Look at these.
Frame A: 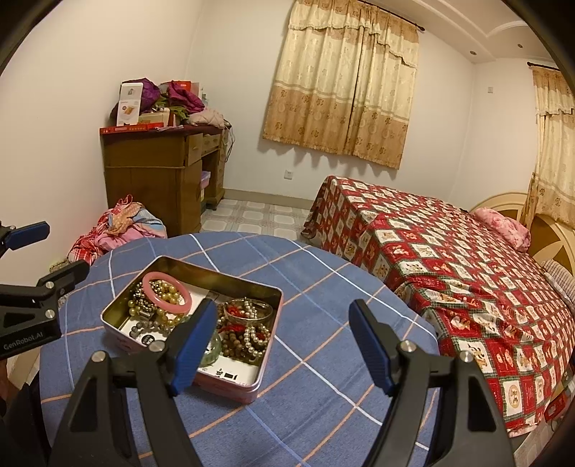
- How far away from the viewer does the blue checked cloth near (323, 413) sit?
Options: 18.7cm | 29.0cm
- 18.7cm
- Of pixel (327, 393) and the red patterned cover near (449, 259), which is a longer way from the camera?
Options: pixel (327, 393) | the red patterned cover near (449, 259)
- the red patterned cover near (449, 259)
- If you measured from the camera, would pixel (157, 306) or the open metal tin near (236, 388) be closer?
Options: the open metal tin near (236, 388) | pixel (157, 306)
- the open metal tin near (236, 388)
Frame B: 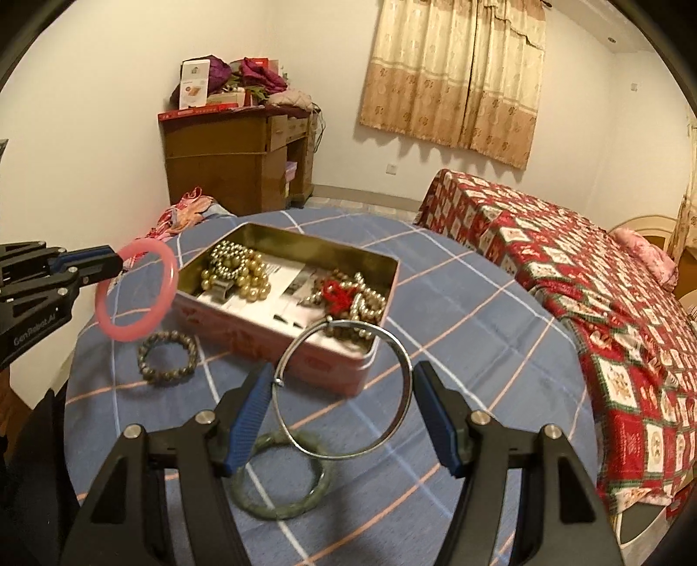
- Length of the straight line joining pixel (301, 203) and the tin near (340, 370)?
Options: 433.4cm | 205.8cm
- 205.8cm
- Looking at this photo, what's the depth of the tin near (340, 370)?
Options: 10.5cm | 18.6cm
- 18.6cm
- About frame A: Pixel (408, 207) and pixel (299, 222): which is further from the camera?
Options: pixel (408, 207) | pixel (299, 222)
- pixel (299, 222)
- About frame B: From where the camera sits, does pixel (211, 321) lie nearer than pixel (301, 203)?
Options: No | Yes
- Yes
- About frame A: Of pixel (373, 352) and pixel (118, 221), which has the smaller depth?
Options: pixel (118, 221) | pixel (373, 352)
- pixel (373, 352)
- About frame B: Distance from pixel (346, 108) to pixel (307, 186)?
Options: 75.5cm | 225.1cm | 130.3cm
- 75.5cm
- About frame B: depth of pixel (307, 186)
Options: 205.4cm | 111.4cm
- 205.4cm
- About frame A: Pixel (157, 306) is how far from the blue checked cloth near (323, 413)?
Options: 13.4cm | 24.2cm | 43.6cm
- 24.2cm
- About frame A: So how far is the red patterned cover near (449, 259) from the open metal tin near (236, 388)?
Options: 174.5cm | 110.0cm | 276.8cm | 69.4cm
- 69.4cm
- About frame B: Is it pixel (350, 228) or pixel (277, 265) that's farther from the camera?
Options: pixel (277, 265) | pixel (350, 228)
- pixel (350, 228)
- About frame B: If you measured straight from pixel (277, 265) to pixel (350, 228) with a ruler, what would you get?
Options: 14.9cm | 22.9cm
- 14.9cm
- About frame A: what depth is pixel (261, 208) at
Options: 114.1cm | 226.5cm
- 226.5cm
